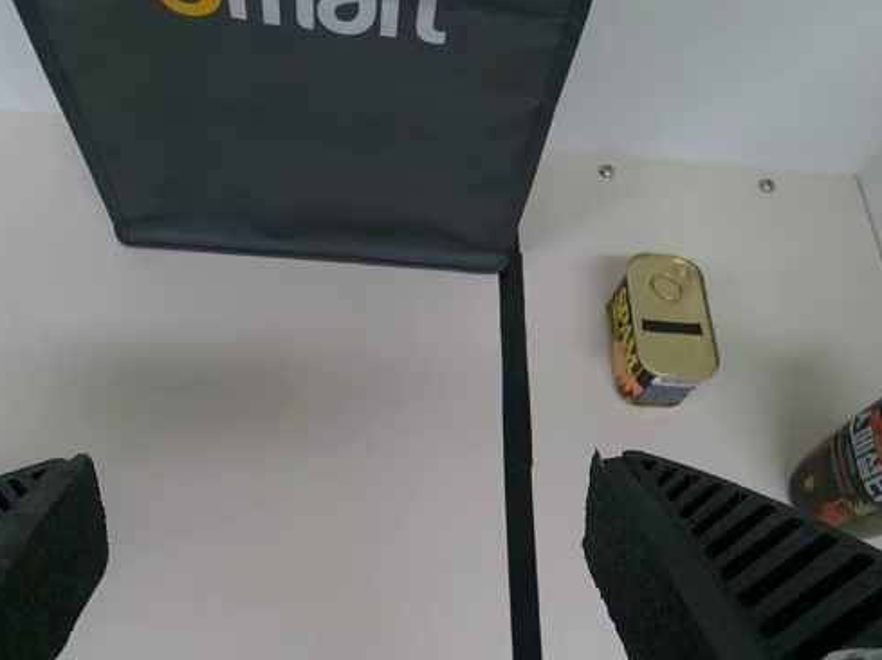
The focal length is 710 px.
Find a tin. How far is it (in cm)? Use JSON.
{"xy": [666, 352], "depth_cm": 46.6}
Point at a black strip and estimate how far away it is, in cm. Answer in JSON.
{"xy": [513, 325], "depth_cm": 52.2}
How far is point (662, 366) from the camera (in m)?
0.461
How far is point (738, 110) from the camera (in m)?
0.563
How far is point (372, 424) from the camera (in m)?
0.480
